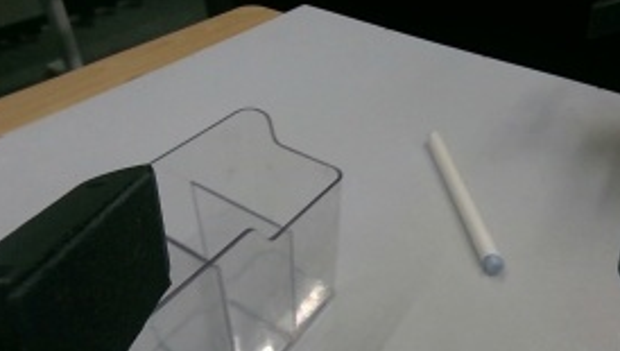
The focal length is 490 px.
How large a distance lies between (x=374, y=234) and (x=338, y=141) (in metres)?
0.12

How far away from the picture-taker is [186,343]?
17.7 centimetres

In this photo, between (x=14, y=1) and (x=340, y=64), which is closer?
(x=340, y=64)

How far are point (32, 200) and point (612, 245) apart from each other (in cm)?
40.2

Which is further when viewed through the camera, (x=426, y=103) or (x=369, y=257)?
(x=426, y=103)

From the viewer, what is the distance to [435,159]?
386 mm

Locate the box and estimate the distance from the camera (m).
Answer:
(227, 263), 0.177 m

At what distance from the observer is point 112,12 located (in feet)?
8.24

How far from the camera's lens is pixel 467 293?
0.28 m

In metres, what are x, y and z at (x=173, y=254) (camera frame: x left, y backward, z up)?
(0.051, -0.189, -0.030)

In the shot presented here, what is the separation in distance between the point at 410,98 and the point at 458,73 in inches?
3.12

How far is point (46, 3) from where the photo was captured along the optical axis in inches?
68.35

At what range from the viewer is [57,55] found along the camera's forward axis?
6.907 feet

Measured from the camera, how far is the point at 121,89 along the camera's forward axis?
19.37 inches

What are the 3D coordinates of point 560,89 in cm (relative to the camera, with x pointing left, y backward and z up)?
(-25.5, -48.2, 8.8)

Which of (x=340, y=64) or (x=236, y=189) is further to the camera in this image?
(x=340, y=64)

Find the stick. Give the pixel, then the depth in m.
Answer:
[462, 204], 0.336 m

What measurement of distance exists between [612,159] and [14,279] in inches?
17.21

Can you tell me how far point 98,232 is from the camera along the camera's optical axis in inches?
2.88
